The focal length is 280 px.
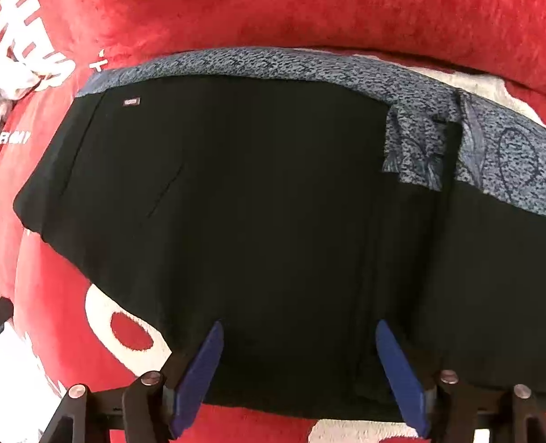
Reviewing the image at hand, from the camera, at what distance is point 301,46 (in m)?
0.197

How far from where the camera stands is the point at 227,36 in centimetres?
21.3

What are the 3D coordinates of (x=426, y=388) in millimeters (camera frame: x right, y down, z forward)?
(45, 49, 61)

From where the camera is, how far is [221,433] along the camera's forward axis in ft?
0.464

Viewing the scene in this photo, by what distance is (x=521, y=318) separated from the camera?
91 mm

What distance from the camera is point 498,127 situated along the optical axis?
0.112 meters

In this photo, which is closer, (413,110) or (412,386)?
(412,386)

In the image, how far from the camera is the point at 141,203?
16.8cm

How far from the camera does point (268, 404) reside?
0.125 metres

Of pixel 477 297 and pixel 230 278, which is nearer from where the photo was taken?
pixel 477 297

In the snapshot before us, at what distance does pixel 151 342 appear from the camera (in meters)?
0.161

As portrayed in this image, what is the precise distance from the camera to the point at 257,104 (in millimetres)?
158

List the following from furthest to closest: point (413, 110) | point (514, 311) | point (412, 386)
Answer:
point (413, 110), point (514, 311), point (412, 386)

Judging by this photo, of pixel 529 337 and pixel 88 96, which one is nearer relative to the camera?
pixel 529 337

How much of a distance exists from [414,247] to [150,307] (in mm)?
152

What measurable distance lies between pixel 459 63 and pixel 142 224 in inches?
9.84

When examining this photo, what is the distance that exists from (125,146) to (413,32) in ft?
0.730

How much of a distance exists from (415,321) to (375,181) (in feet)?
0.234

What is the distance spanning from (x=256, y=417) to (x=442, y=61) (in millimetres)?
283

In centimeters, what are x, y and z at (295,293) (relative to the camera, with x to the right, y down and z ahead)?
(1.1, 3.5, 13.0)

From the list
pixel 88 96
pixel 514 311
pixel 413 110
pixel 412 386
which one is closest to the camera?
pixel 412 386

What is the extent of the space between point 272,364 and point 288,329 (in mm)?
21

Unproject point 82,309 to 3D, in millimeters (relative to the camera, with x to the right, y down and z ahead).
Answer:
(-169, 70, 190)
